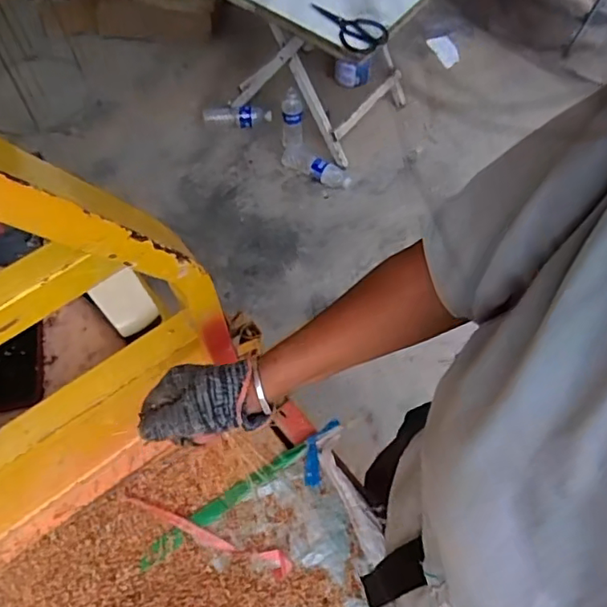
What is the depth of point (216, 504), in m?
0.76
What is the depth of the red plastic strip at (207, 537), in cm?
74.6
